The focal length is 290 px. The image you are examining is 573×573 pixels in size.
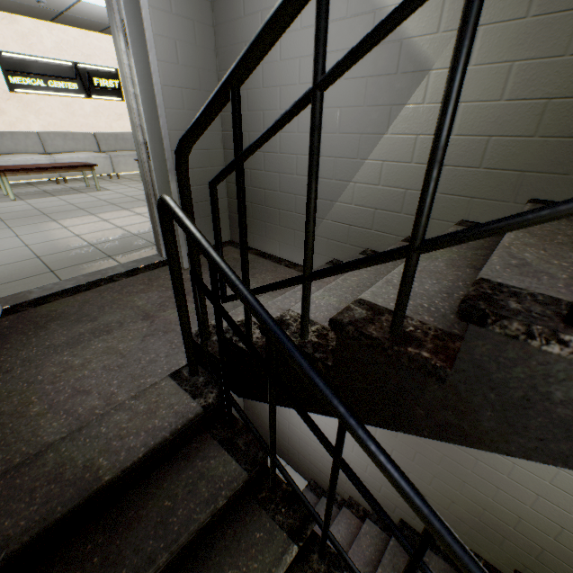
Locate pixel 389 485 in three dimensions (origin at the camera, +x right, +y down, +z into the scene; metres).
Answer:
(1.14, 2.19, 3.17)

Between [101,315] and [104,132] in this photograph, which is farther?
[104,132]

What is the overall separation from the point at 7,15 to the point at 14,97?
5.00 ft

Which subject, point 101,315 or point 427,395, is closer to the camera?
point 427,395

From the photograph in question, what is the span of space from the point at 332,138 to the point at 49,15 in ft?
26.6

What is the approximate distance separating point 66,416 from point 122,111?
948 centimetres

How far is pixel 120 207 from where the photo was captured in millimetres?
4934

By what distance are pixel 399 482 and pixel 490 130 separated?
1820 mm

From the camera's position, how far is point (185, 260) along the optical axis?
8.93 feet

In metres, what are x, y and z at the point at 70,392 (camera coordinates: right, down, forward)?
(-1.09, 0.54, 1.45)

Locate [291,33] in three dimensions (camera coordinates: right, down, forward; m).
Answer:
(0.04, -1.89, 2.15)

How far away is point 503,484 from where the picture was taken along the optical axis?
2286 mm

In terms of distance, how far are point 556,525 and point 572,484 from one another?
1.50 ft

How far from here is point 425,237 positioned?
2026mm

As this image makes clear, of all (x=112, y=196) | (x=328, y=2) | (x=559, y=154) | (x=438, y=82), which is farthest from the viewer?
(x=112, y=196)

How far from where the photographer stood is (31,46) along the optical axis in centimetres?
646

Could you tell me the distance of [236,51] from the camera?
2531mm

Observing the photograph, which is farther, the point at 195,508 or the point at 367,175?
the point at 367,175

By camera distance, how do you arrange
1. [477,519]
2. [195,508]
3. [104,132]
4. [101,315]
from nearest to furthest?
1. [195,508]
2. [101,315]
3. [477,519]
4. [104,132]

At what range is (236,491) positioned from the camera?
132 cm

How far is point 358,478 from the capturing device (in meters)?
0.94

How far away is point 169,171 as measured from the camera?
7.69 ft

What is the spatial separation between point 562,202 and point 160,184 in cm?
275
